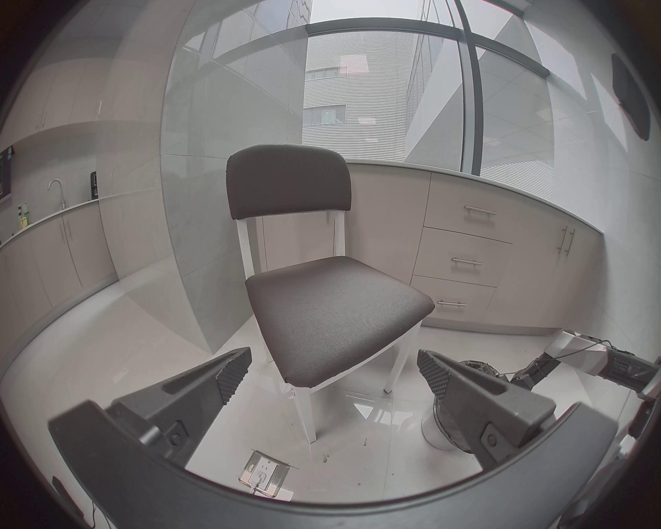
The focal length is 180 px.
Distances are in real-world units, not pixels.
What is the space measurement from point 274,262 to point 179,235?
511 mm

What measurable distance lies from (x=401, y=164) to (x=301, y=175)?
0.405m

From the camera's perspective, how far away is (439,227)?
0.657m

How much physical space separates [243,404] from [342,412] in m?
0.351

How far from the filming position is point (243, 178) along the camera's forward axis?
1.270ft

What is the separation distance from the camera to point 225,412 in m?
0.451

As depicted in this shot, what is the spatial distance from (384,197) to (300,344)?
2.071ft

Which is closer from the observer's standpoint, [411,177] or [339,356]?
[339,356]

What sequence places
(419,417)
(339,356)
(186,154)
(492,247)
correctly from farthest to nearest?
(492,247), (419,417), (186,154), (339,356)

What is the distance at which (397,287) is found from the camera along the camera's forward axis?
0.433m

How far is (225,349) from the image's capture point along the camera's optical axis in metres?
0.721

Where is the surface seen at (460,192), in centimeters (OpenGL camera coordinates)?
(51.5, 28.4, -57.7)

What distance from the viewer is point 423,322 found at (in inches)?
36.27

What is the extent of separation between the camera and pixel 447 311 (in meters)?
0.787

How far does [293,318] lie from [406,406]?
0.578 metres

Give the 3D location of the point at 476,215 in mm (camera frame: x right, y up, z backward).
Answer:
(598, 203, -588)

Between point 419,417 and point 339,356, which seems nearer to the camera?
point 339,356

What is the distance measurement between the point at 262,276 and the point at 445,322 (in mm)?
976

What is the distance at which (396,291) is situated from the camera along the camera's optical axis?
0.409 meters

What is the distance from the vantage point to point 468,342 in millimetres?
779

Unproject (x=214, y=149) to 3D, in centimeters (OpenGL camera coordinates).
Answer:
(-43.2, 42.7, -51.7)

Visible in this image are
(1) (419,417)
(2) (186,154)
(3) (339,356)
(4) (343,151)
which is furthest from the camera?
(4) (343,151)

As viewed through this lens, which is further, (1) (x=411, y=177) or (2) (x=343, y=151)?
(2) (x=343, y=151)
